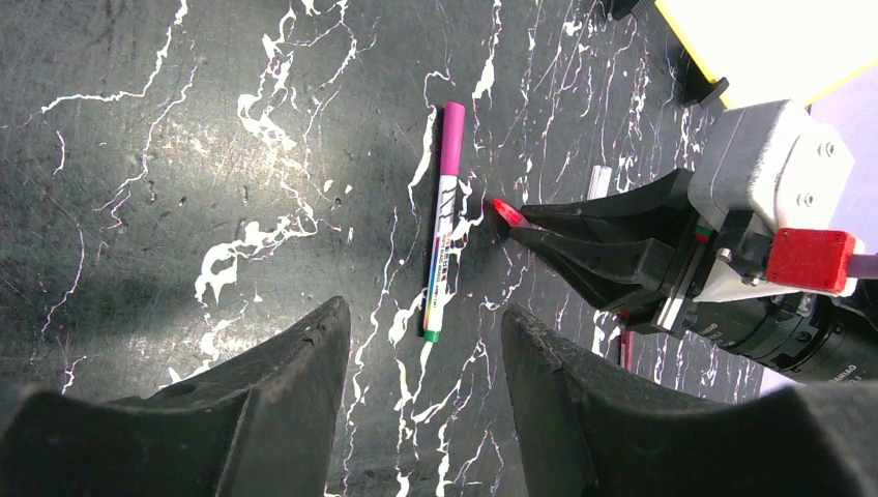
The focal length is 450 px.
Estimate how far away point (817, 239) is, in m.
0.132
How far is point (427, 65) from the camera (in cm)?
25.4
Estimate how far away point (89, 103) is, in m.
0.164
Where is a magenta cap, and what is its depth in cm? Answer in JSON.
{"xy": [456, 111], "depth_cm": 25.8}
